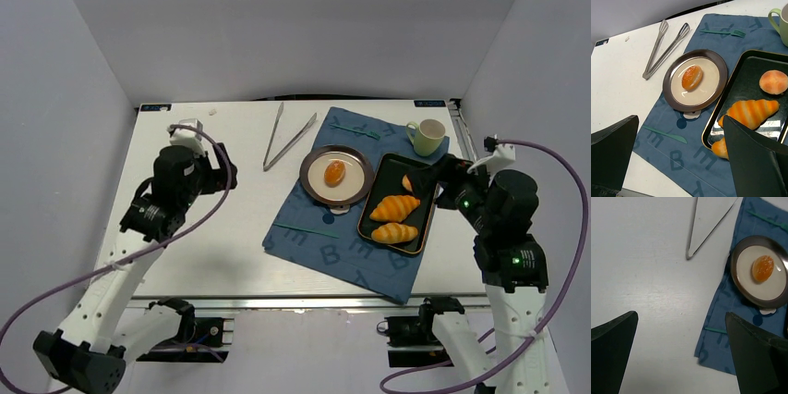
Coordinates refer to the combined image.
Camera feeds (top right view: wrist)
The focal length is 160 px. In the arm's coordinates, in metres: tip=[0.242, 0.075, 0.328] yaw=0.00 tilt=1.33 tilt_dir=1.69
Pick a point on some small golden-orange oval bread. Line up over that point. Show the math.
Small golden-orange oval bread: at (692, 77)
Spot straight below the gripper: (737, 153)
Gap right in the image ≈ -0.105 m
Gap up in the image ≈ 0.225 m
Image right, in the arm's axes = (cos(yaw), sin(yaw)) = (cos(0.00), sin(0.00)) = (1.000, 0.000)
Image up, in the arm's axes = (-sin(yaw), cos(yaw)) = (0.000, 1.000)
Move = gap right × image right + gap up × image up = -0.105 × (1.000, 0.000) + 0.225 × (0.000, 1.000) = (-0.105, 0.225) m
Goal = tip + move = (0.242, 0.075) + (-0.105, 0.225) = (0.137, 0.300) m
Length of the move = √((-0.105)² + 0.225²) = 0.248 m
Lined up already (within 0.02 m)? 0.248 ≥ 0.02, so no
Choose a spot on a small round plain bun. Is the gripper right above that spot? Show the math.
Small round plain bun: at (774, 81)
Spot straight below the gripper: (737, 153)
Gap right in the image ≈ 0.113 m
Gap up in the image ≈ 0.162 m
Image right, in the arm's axes = (cos(yaw), sin(yaw)) = (cos(0.00), sin(0.00)) = (1.000, 0.000)
Image up, in the arm's axes = (-sin(yaw), cos(yaw)) = (0.000, 1.000)
Move = gap right × image right + gap up × image up = 0.113 × (1.000, 0.000) + 0.162 × (0.000, 1.000) = (0.113, 0.162) m
Goal = tip + move = (0.242, 0.075) + (0.113, 0.162) = (0.355, 0.237) m
Length of the move = √(0.113² + 0.162²) = 0.198 m
Lined up (within 0.02 m)? 0.198 ≥ 0.02, so no
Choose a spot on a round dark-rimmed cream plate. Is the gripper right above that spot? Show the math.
Round dark-rimmed cream plate: at (709, 88)
Spot straight below the gripper: (737, 153)
Gap right in the image ≈ -0.061 m
Gap up in the image ≈ 0.193 m
Image right, in the arm's axes = (cos(yaw), sin(yaw)) = (cos(0.00), sin(0.00)) = (1.000, 0.000)
Image up, in the arm's axes = (-sin(yaw), cos(yaw)) = (0.000, 1.000)
Move = gap right × image right + gap up × image up = -0.061 × (1.000, 0.000) + 0.193 × (0.000, 1.000) = (-0.061, 0.193) m
Goal = tip + move = (0.242, 0.075) + (-0.061, 0.193) = (0.181, 0.268) m
Length of the move = √((-0.061)² + 0.193²) = 0.202 m
Lined up (within 0.02 m)? 0.202 ≥ 0.02, so no
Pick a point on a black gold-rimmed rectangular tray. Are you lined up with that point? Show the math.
Black gold-rimmed rectangular tray: at (746, 80)
Spot straight below the gripper: (737, 153)
Gap right in the image ≈ 0.049 m
Gap up in the image ≈ 0.201 m
Image right, in the arm's axes = (cos(yaw), sin(yaw)) = (cos(0.00), sin(0.00)) = (1.000, 0.000)
Image up, in the arm's axes = (-sin(yaw), cos(yaw)) = (0.000, 1.000)
Move = gap right × image right + gap up × image up = 0.049 × (1.000, 0.000) + 0.201 × (0.000, 1.000) = (0.049, 0.201) m
Goal = tip + move = (0.242, 0.075) + (0.049, 0.201) = (0.291, 0.276) m
Length of the move = √(0.049² + 0.201²) = 0.207 m
Lined up (within 0.02 m)? 0.207 ≥ 0.02, so no
